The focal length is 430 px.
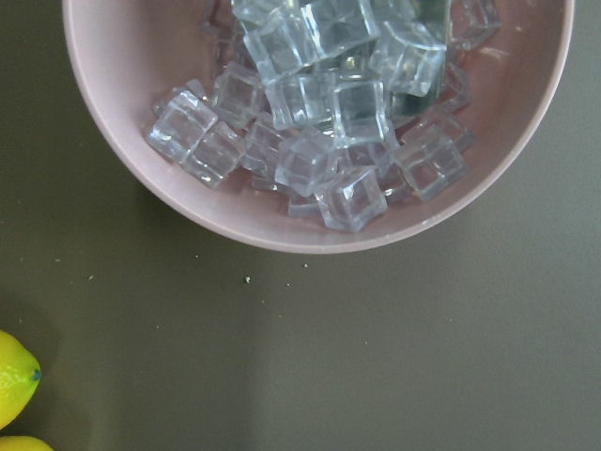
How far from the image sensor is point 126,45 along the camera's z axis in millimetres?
203

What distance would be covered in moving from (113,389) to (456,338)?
0.223m

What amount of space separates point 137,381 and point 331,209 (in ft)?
0.596

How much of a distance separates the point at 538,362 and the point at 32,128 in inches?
13.89

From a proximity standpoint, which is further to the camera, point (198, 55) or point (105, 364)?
point (105, 364)

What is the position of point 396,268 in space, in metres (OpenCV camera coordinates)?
(0.060, 0.028, 0.274)

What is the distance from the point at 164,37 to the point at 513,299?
25.7 centimetres

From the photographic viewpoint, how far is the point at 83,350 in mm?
279

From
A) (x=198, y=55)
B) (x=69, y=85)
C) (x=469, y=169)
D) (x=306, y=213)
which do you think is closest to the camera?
(x=469, y=169)

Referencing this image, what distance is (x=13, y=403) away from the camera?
0.799ft

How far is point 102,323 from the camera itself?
10.96 inches

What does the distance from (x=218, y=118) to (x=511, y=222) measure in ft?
0.619

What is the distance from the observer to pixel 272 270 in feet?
0.903

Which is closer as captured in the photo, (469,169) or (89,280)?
(469,169)

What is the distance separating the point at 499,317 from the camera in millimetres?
275

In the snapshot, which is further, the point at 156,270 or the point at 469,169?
the point at 156,270

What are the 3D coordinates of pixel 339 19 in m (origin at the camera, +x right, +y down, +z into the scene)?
(0.015, -0.081, 0.171)

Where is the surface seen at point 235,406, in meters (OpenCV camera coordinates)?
(-0.043, 0.118, 0.280)

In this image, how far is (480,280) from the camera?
0.898 ft

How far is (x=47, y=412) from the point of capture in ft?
0.924

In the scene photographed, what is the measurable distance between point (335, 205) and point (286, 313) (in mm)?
108

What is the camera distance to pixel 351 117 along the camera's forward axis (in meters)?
0.183

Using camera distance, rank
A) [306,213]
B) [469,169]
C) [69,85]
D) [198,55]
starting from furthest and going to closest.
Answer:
[69,85], [198,55], [306,213], [469,169]
